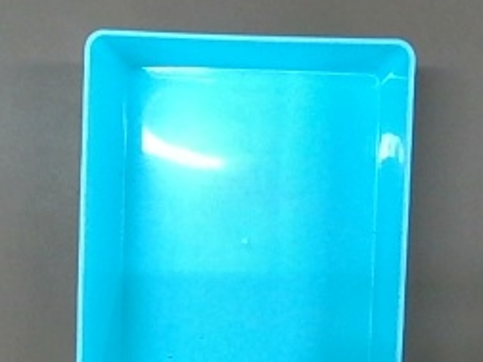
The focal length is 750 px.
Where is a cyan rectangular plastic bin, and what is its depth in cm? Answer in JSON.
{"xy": [242, 215], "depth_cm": 64.6}
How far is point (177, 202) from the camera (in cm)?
64.5
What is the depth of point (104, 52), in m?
0.568
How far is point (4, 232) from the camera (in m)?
0.646
